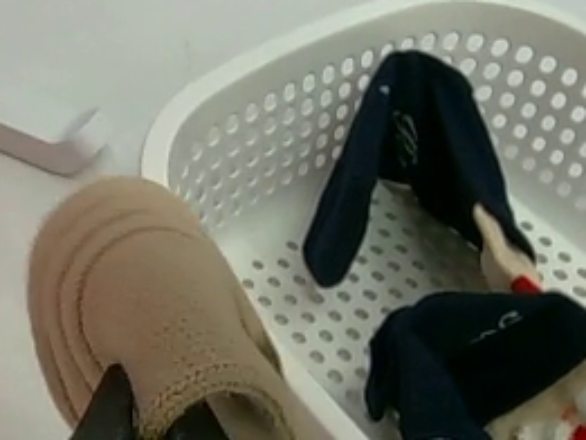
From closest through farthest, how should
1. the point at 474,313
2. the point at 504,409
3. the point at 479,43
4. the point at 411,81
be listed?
the point at 474,313
the point at 504,409
the point at 411,81
the point at 479,43

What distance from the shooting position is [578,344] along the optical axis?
33.2cm

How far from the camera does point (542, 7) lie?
0.433m

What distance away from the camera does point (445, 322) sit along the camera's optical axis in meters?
0.322

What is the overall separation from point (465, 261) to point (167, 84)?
0.190 meters

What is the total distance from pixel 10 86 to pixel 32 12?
9.3 cm

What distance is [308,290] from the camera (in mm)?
405

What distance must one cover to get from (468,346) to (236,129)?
0.133 m

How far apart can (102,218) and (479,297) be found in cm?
20.4

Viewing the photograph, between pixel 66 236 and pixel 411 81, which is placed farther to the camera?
pixel 411 81

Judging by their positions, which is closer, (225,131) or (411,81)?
(225,131)

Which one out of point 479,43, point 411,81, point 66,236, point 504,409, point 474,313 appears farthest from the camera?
point 479,43

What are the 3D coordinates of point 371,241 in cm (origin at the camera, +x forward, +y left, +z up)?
(42.9, -3.6, -1.1)

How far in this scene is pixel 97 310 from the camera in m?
0.136

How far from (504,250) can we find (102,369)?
259 mm

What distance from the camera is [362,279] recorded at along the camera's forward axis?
414mm

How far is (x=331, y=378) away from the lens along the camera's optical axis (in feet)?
1.232

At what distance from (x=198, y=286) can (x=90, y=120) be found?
304 millimetres

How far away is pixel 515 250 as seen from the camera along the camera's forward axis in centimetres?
40.3

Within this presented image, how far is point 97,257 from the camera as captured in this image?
0.144m

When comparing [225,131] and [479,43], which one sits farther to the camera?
[479,43]

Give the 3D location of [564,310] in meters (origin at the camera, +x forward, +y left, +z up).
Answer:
(0.328, -0.095, -0.033)

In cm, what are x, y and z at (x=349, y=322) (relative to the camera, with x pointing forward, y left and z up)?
(39.6, -2.4, -4.6)
